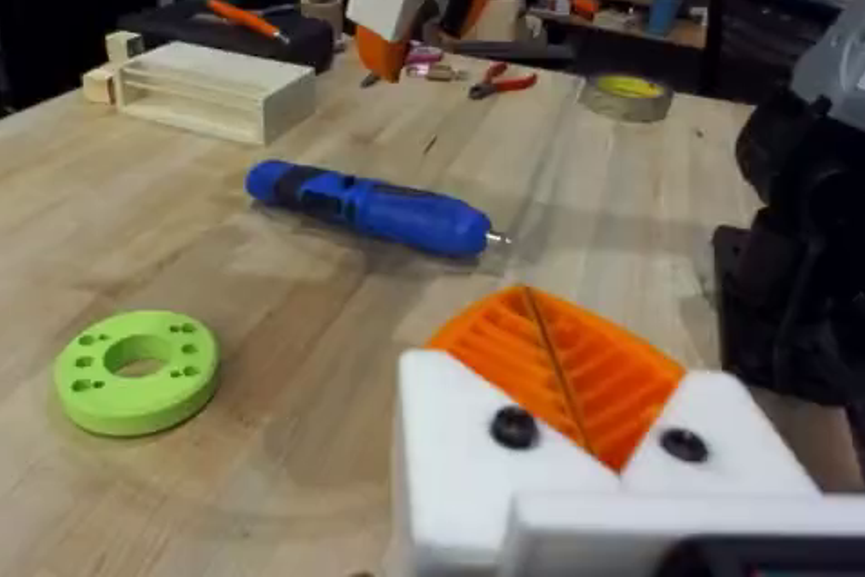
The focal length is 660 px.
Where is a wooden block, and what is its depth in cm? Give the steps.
Pixel: (238, 97)
Endpoints: (116, 73), (312, 112)
Span in the image = √((312 - 116)² + (112 - 73)²) = 200 px
True span ≈ 21.2 cm
Distance from the camera = focal length × true span / span in the image = 660 × 21.2 / 200 = 70.0 cm
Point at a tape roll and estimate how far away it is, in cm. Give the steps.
Pixel: (621, 97)
Endpoints: (585, 87), (668, 108)
Span in the image = √((668 - 585)² + (108 - 87)²) = 86 px
True span ≈ 10.0 cm
Distance from the camera = focal length × true span / span in the image = 660 × 10.0 / 86 = 76.7 cm
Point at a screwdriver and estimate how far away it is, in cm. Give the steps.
Pixel: (423, 220)
Endpoints: (247, 176), (509, 242)
Span in the image = √((509 - 247)² + (242 - 176)²) = 270 px
True span ≈ 22.1 cm
Distance from the camera = focal length × true span / span in the image = 660 × 22.1 / 270 = 54.0 cm
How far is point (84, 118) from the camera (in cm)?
70.6
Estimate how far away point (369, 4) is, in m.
0.361
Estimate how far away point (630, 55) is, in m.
2.262
